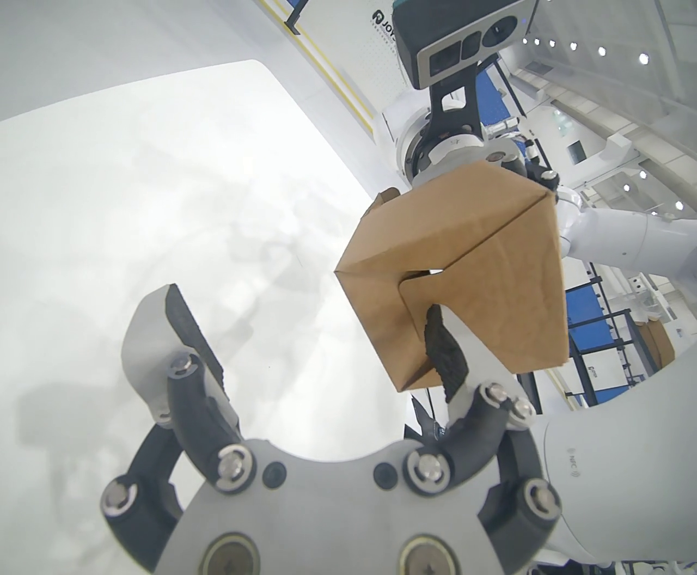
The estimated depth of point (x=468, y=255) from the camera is 96 millimeters.
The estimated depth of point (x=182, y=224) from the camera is 276 millimeters.
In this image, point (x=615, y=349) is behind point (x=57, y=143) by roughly 2584 millimeters.
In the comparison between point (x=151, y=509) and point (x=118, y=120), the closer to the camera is point (x=151, y=509).
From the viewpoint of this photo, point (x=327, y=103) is 2181 millimeters away.
